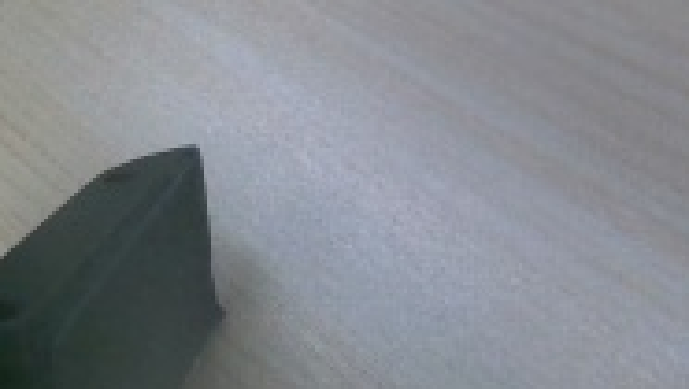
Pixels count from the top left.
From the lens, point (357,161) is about 11 cm away.
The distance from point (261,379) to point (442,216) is 3 cm.
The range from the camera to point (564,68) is 11 cm.
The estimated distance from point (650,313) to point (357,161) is 4 cm.
